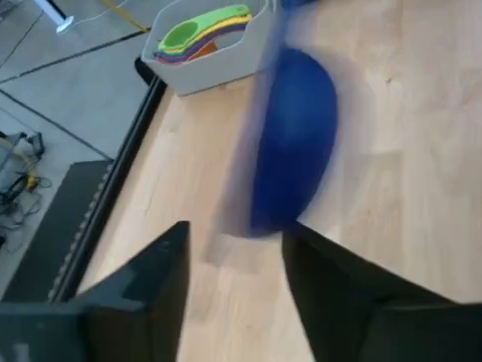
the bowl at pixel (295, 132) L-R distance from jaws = right 1.4 centimetres
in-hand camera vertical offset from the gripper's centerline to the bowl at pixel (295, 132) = up 3.8 centimetres
